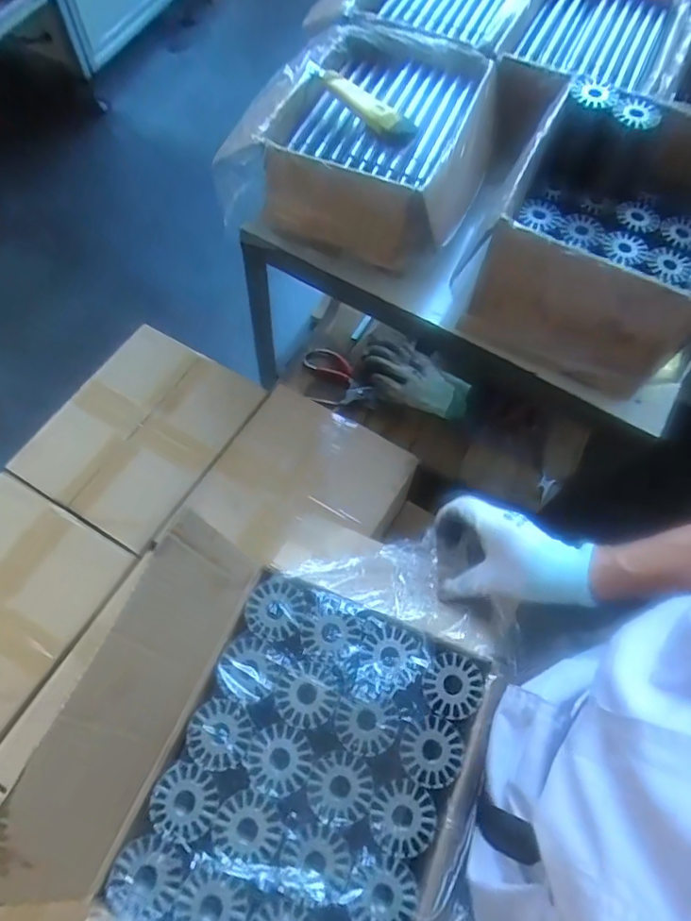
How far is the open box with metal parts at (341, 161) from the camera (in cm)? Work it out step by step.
Endpoints: (242, 116), (482, 181)
Real size ≈ 30.9 cm
Size in the image = √((482 − 242)² + (181 − 116)²) = 249 px
Focal length ≈ 560 px
Depth = focal length × real size / size in the image = 560 × 30.9 / 249 = 69.5 cm
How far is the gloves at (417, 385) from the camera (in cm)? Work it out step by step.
Endpoints: (363, 359), (470, 393)
Real size ≈ 19.1 cm
Size in the image = √((470 − 363)² + (393 − 359)²) = 112 px
Depth = focal length × real size / size in the image = 560 × 19.1 / 112 = 95.5 cm
